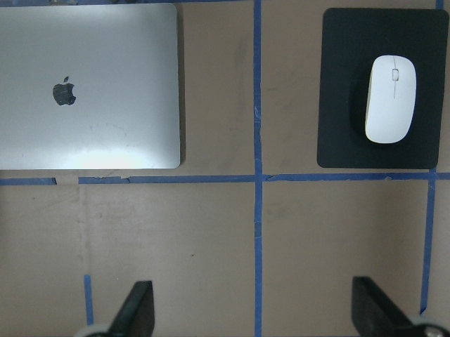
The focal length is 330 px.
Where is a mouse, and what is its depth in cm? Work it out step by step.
Position in the image: (391, 94)
Edges: (387, 143), (395, 56)
Size in the image = √((395 − 387)² + (143 − 56)²) = 87 px
Physical size ≈ 11.0 cm
Depth = focal length × physical size / size in the image = 330 × 11.0 / 87 = 41.7 cm
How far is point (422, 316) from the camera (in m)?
0.470
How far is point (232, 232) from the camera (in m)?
0.458
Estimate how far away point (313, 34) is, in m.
0.423
